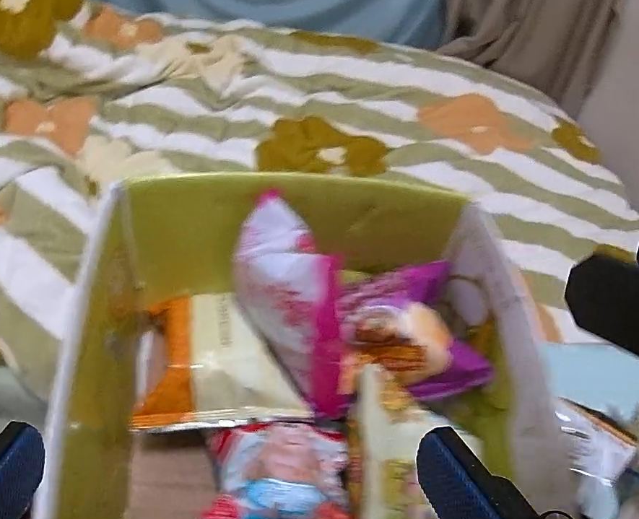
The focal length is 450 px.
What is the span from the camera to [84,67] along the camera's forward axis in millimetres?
751

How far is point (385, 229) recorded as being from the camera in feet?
1.039

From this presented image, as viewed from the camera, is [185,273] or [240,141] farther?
[240,141]

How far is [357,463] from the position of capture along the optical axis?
228mm

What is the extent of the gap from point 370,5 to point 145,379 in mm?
1400

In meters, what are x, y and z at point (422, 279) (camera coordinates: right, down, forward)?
(0.068, 0.012, 0.288)

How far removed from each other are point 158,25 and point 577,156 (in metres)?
1.094

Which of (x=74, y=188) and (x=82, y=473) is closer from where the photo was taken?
(x=82, y=473)

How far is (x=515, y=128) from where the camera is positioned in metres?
0.973

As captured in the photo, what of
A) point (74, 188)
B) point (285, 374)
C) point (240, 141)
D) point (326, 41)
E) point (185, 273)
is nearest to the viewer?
point (285, 374)

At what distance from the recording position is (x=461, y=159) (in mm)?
835

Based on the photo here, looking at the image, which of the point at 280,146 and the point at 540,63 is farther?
the point at 540,63

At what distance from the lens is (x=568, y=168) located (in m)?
0.942

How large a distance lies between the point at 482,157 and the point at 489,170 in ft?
0.119

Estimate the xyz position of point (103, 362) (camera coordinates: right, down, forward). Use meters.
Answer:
(-0.114, 0.054, 0.212)

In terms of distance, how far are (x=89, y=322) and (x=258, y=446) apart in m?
0.110

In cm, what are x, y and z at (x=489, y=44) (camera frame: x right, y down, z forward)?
(54.0, -65.2, 117.5)

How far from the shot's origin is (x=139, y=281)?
288mm

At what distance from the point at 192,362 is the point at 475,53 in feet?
4.326

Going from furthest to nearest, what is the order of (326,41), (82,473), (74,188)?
(326,41)
(74,188)
(82,473)

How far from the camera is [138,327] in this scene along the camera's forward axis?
0.286 meters

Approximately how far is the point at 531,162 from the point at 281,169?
1.904ft

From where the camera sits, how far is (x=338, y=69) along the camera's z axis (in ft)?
3.123
